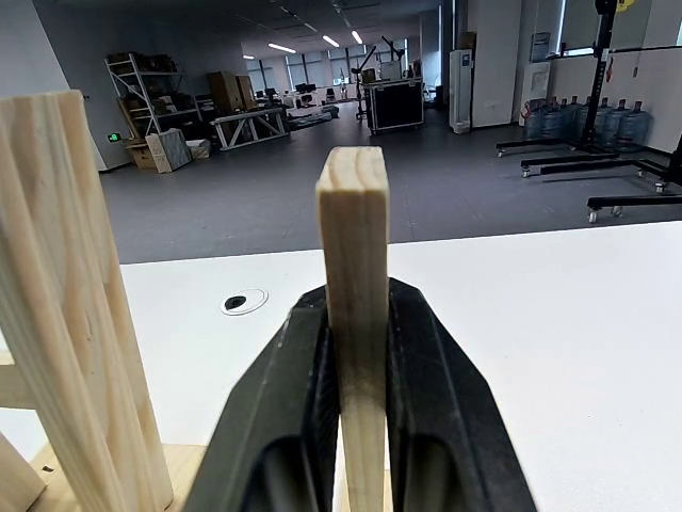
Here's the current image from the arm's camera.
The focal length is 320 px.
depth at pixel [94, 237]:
123 millimetres
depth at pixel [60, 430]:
125 millimetres
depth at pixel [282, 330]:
71 millimetres
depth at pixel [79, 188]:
115 millimetres
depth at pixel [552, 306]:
342 millimetres
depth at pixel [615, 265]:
389 millimetres
